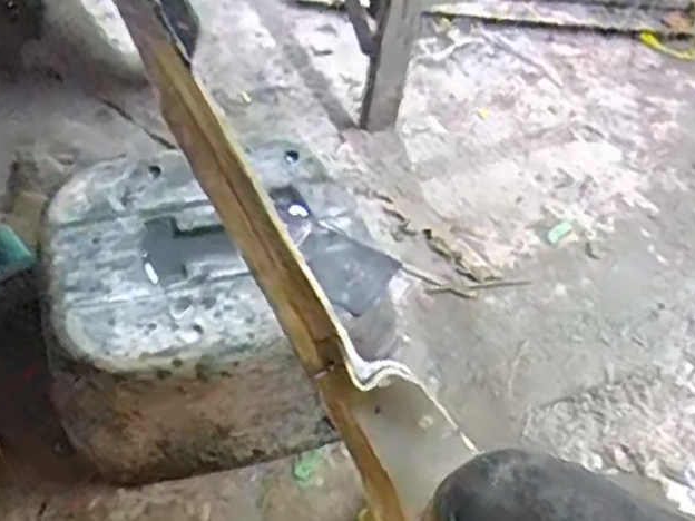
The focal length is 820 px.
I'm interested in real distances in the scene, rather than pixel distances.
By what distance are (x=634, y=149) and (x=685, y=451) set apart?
425 millimetres

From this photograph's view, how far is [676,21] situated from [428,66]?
1.271 ft

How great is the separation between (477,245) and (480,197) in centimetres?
8.8

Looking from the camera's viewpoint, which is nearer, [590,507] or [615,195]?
[590,507]

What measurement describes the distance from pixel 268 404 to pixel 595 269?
44.2 centimetres

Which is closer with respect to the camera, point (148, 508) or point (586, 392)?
point (148, 508)

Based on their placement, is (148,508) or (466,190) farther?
(466,190)

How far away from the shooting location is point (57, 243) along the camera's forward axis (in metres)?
0.705

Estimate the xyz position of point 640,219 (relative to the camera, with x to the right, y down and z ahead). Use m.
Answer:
(0.358, -0.050, 1.009)

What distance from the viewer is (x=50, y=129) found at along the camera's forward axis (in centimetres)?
102.3

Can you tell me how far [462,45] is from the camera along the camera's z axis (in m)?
1.178

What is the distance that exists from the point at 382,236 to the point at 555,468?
537 mm

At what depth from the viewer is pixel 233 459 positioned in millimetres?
766

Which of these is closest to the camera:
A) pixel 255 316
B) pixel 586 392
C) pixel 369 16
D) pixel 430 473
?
pixel 430 473

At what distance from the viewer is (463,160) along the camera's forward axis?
1.052 meters

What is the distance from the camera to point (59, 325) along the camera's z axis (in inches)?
25.42

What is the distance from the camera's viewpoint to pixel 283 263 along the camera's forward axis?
501 millimetres

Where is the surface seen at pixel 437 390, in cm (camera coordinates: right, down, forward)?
(9.4, 13.6, 86.1)

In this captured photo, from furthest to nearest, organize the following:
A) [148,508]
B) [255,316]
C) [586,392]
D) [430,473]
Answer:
[586,392] > [148,508] > [255,316] > [430,473]

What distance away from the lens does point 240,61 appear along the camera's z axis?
113.1 centimetres

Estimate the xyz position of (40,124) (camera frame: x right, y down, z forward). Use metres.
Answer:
(-0.386, -0.172, 1.020)

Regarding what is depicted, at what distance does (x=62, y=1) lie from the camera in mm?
961

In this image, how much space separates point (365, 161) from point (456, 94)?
185mm
